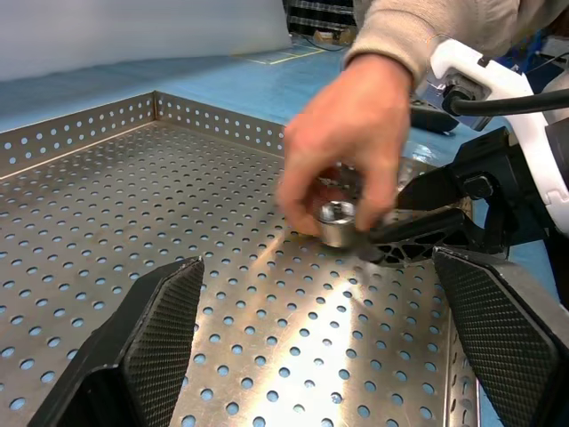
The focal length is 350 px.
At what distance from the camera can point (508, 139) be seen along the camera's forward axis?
0.186 meters

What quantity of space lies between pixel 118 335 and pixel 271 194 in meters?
0.279

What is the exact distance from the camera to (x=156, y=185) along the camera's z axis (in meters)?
0.326

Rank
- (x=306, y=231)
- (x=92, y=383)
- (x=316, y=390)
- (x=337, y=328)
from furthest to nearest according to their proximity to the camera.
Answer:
(x=306, y=231) > (x=337, y=328) > (x=316, y=390) > (x=92, y=383)

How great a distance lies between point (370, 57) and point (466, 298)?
0.206 metres

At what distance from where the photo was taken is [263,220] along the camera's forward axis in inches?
11.85

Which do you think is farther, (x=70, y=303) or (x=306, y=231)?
(x=306, y=231)

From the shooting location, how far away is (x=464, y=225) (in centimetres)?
18.7

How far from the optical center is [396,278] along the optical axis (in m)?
0.259

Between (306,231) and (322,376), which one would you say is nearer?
(322,376)

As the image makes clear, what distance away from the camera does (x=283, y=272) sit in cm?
24.9

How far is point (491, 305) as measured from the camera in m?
0.077

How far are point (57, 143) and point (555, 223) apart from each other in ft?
1.349

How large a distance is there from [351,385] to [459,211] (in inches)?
4.37

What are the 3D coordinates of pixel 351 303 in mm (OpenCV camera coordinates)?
(44, 58, 233)

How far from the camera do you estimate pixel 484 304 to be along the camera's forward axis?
0.261 feet

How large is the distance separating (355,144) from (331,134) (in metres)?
0.017

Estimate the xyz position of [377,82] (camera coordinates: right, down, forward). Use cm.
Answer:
(6.2, -9.1, 23.5)

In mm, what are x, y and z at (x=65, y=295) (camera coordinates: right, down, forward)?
(-134, 48, 210)

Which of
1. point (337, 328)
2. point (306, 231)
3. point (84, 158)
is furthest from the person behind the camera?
point (84, 158)

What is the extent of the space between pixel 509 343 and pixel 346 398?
5.09 inches

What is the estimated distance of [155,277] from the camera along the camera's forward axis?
84 millimetres

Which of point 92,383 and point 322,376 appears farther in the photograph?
point 322,376
